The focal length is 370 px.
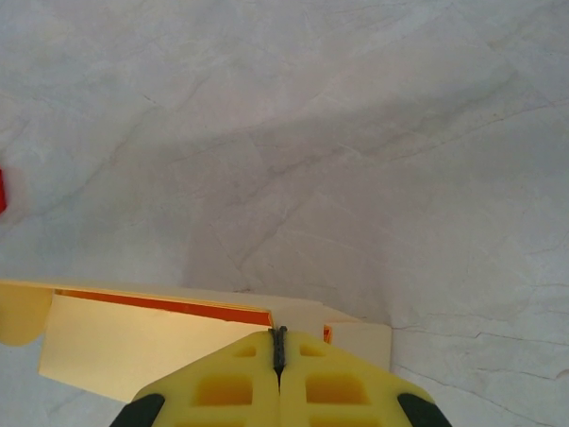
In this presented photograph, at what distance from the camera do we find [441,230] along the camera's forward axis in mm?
204

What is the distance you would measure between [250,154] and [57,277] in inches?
9.14

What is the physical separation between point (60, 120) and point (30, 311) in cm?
28.9

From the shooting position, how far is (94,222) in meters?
0.33

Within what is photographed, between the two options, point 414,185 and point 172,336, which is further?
point 414,185

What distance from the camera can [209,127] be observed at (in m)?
0.29

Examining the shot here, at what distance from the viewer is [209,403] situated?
0.07 meters

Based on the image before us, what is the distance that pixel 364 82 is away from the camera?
23.9 centimetres

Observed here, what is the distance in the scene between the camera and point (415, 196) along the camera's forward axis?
0.21 meters

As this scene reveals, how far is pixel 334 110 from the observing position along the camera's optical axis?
245 mm

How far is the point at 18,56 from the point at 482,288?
1.833ft

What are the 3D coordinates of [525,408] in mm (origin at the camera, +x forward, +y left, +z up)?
(176, -113, -91)

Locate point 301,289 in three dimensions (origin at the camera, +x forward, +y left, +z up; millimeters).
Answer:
(234, -11, -48)

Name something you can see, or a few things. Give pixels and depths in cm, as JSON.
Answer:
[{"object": "paper box", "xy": [138, 340], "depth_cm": 14.9}]

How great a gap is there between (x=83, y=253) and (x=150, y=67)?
0.595 ft

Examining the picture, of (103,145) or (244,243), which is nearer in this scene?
(244,243)

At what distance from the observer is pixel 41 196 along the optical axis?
379 mm

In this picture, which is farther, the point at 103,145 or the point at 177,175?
the point at 103,145
